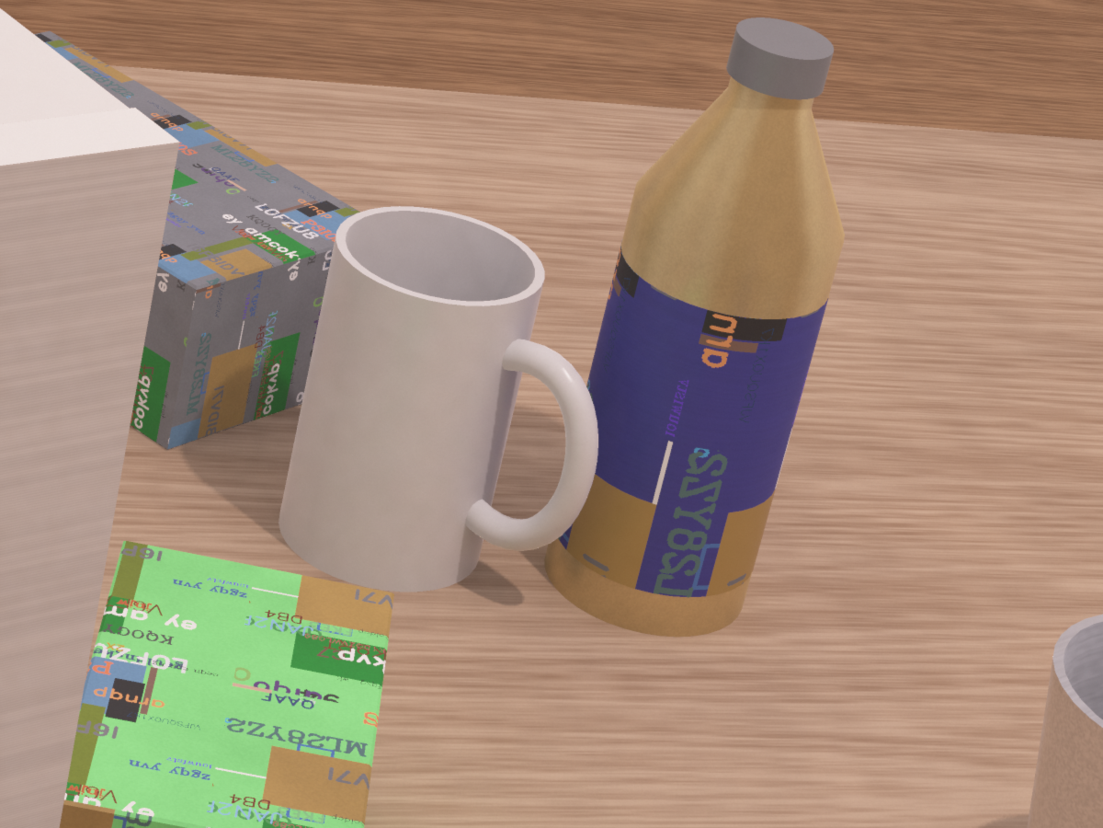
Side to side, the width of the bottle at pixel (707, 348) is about 6.5 cm.
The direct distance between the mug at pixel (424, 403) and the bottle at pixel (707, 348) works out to 8.8 cm.
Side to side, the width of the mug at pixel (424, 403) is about 9.4 cm.
